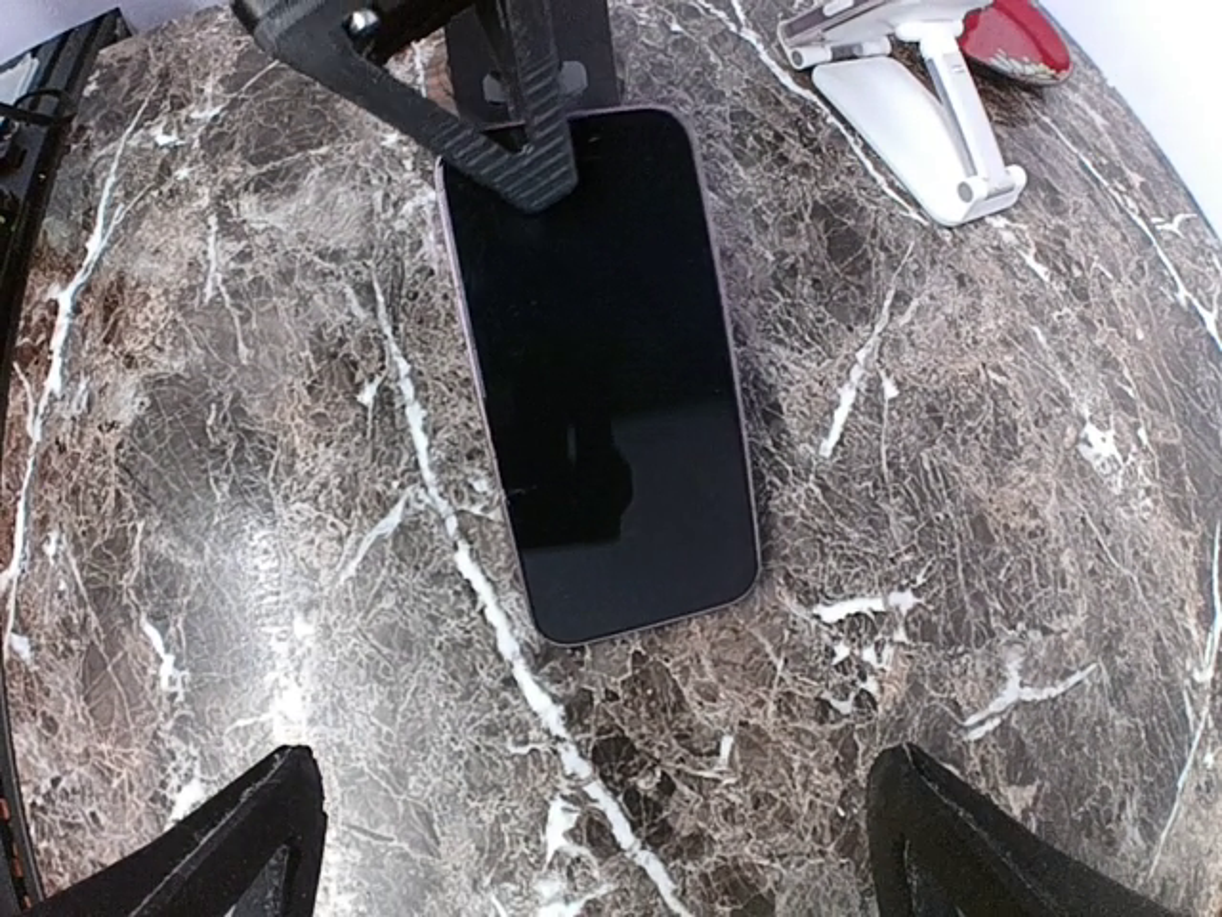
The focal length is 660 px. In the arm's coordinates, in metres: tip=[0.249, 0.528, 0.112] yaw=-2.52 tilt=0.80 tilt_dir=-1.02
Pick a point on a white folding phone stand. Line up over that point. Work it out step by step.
White folding phone stand: at (936, 142)
Spot straight below the gripper: (572, 745)
Offset right in the image ~ 0.170 m
Offset up in the image ~ 0.247 m
Image right, in the arm's axes = (cos(yaw), sin(yaw)) = (cos(-2.52), sin(-2.52)) = (-0.813, -0.582)
Image up, in the arm's axes = (-sin(yaw), cos(yaw)) = (0.582, -0.813)
Move = offset right * image right + offset up * image up = 0.170 * (-0.813, -0.582) + 0.247 * (0.582, -0.813) = (0.006, -0.300) m
Goal = tip + move = (0.249, 0.528) + (0.006, -0.300) = (0.255, 0.228) m
Length of the move = sqrt(0.006**2 + (-0.300)**2) = 0.300 m
Lined up to begin with (within 0.02 m)? 0.300 >= 0.02, so no
